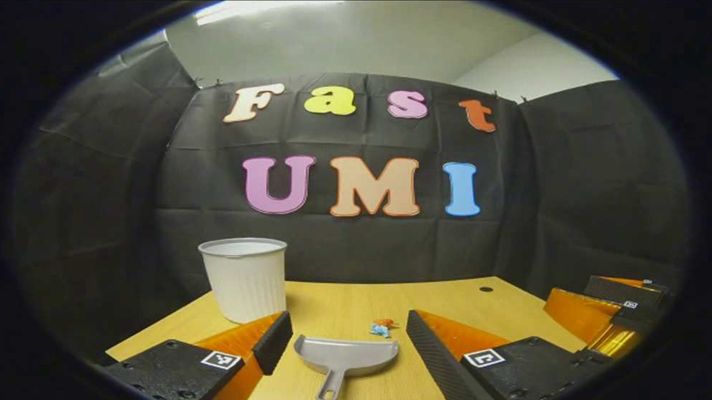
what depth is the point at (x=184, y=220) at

674 mm.

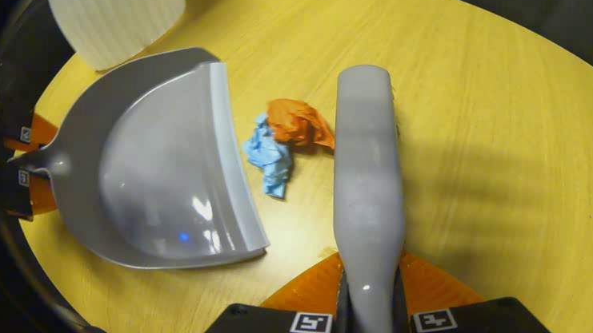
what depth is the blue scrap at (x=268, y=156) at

174 mm.

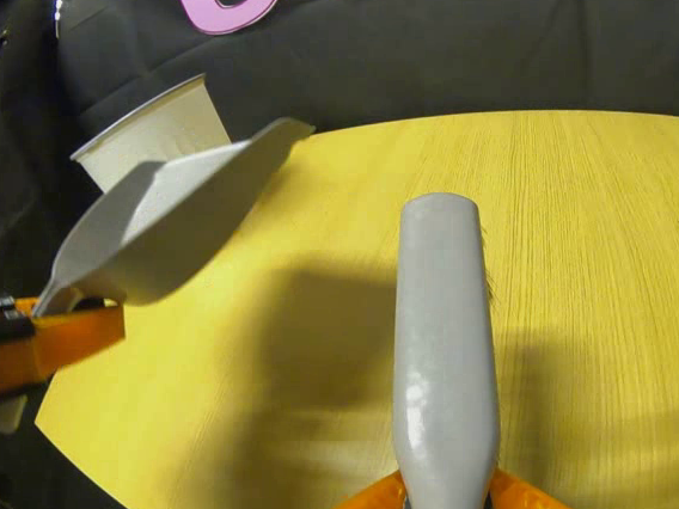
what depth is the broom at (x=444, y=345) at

107 mm.

